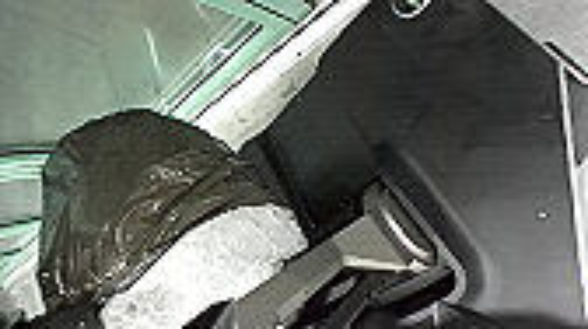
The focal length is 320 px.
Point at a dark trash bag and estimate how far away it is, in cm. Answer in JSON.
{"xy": [141, 176], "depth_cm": 34.6}
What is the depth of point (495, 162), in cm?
38.5
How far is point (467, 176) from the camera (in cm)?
40.2
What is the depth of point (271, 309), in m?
0.241
